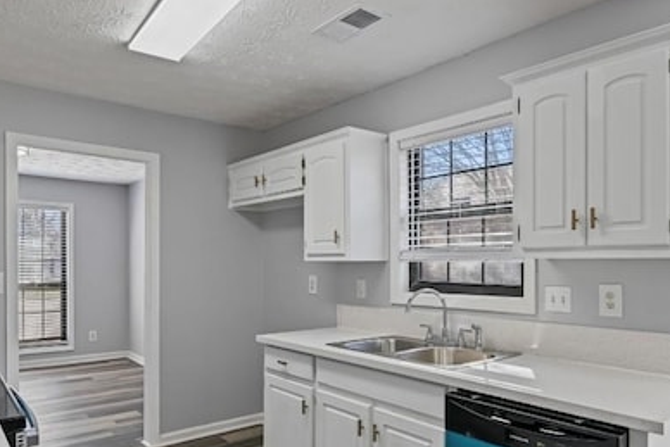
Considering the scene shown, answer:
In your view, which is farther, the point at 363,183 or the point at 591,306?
the point at 363,183

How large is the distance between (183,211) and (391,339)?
73.5 inches

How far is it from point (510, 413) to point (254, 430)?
8.87 feet

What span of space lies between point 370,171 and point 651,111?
1.55 meters

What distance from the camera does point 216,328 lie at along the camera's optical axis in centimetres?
403

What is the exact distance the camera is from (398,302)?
3106 mm

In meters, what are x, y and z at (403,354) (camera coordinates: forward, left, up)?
(2.64, -0.34, -0.67)

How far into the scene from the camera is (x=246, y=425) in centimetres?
408

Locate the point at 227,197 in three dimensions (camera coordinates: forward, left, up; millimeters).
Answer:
(4160, 834, 190)

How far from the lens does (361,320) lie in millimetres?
3347

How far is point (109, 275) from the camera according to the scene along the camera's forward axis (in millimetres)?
7035

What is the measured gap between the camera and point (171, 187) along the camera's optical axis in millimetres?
3888

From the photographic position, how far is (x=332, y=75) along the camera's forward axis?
3185mm

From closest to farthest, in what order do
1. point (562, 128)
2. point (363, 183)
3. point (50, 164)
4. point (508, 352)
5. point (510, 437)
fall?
point (510, 437) → point (562, 128) → point (508, 352) → point (363, 183) → point (50, 164)

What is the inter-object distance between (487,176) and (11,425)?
7.41 feet

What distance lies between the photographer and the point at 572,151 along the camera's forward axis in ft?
6.72

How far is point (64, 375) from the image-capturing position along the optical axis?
5922 millimetres

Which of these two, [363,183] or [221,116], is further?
[221,116]

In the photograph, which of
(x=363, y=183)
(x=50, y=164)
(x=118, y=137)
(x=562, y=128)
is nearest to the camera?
(x=562, y=128)

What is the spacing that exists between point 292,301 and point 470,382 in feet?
7.32

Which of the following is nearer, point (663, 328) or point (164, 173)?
point (663, 328)

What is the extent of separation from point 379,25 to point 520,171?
37.2 inches

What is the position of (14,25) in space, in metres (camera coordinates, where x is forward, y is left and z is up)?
(2.53, 1.46, 0.90)
